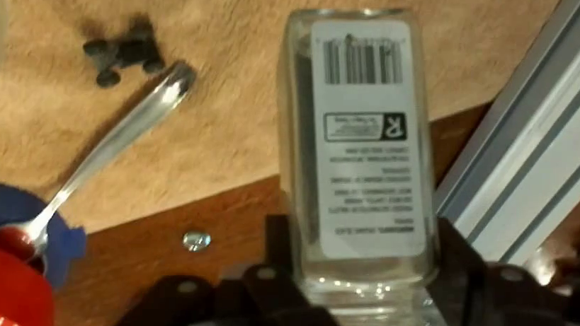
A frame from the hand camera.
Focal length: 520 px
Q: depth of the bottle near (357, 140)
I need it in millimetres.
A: 153 millimetres.
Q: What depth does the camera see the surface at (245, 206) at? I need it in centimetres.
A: 38.3 centimetres.
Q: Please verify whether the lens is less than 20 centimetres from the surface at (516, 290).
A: Yes.
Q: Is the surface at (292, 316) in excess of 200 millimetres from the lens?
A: No.
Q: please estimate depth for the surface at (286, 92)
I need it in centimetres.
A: 15.9 centimetres.
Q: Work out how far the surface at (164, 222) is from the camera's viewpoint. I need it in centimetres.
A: 38.2 centimetres.
